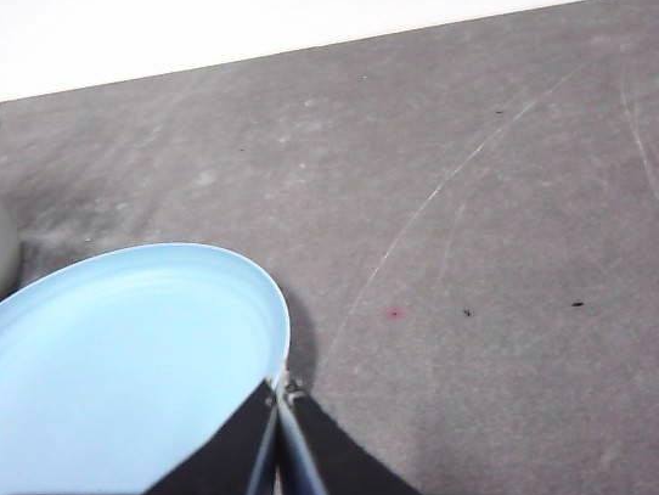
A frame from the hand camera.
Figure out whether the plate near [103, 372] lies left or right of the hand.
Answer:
I'd say left.
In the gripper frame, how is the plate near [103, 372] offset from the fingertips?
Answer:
Shift 0.095 m left, 0.080 m down and 0.146 m forward.
